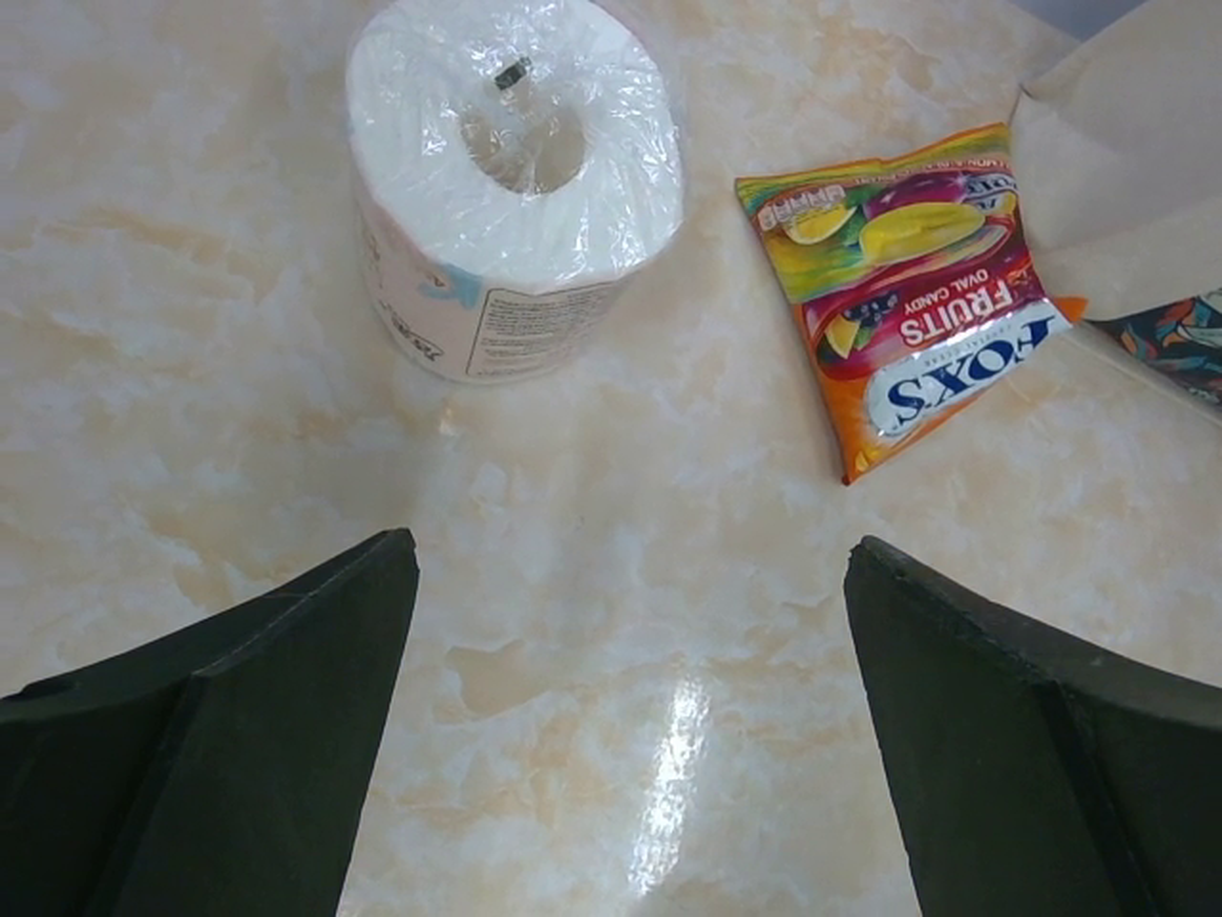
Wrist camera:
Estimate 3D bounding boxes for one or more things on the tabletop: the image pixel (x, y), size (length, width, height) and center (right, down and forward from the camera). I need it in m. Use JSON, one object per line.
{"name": "orange candy bag", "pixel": [911, 285], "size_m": [0.150, 0.113, 0.083], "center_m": [0.143, -0.078, 0.344]}

